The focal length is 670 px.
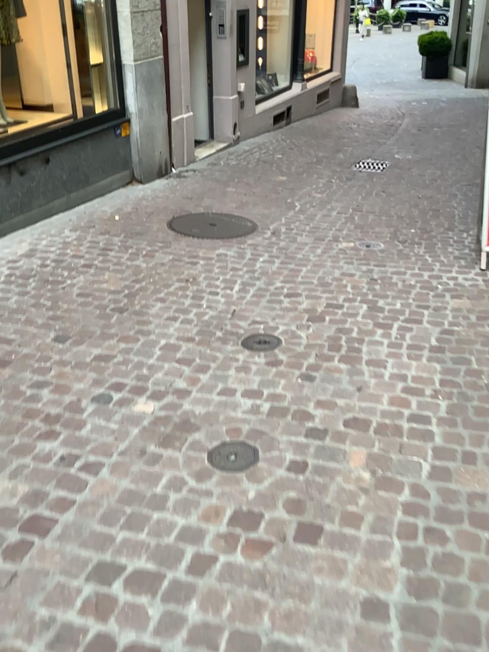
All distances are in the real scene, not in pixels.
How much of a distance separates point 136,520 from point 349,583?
2.30 ft

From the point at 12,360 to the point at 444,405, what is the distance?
76.1 inches

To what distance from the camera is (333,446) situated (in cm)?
254

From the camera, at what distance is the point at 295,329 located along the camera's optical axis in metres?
3.48

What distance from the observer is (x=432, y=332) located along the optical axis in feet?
11.1

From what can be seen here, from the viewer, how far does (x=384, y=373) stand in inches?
119

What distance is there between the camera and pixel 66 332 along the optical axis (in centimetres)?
342

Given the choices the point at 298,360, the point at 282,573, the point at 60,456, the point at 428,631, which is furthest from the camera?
the point at 298,360

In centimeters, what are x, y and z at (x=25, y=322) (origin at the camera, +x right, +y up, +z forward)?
(-114, 2, 351)

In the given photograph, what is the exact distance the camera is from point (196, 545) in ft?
6.85

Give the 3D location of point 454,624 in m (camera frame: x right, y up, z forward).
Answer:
(0.55, -0.79, 1.81)

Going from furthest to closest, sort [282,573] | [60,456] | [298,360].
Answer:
[298,360], [60,456], [282,573]

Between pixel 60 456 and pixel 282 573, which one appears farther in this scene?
pixel 60 456

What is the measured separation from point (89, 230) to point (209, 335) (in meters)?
1.90

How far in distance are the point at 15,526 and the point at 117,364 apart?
3.60 ft

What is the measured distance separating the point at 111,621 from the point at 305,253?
3.15 m

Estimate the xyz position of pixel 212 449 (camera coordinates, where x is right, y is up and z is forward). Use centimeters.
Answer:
(-12, -46, 255)

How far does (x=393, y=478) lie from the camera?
236 cm

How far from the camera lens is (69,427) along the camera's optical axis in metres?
2.66

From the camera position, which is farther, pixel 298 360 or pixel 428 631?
pixel 298 360

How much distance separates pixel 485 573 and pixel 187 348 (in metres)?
1.76

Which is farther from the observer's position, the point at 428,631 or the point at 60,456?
the point at 60,456

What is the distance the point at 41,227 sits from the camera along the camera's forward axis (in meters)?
4.90
